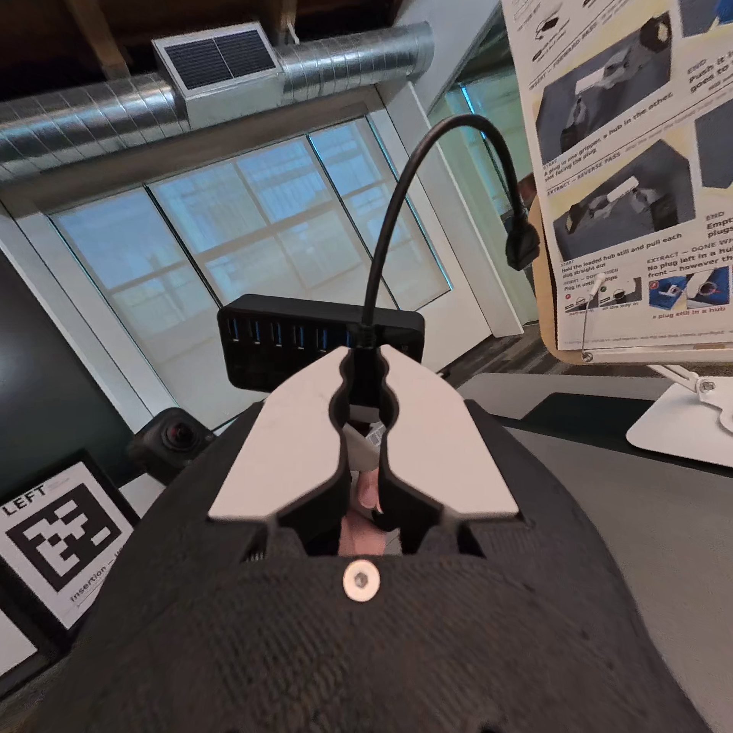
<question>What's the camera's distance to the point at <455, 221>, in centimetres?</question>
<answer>326.7 centimetres</answer>
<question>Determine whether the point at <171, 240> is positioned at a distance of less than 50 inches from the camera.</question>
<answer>no</answer>
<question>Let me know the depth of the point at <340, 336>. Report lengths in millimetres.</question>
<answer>152 millimetres</answer>
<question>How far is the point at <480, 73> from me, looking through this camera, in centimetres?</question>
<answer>367.6 centimetres</answer>
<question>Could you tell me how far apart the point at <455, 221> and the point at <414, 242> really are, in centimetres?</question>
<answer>46.5 centimetres</answer>
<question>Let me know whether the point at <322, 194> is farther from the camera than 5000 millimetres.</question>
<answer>no</answer>
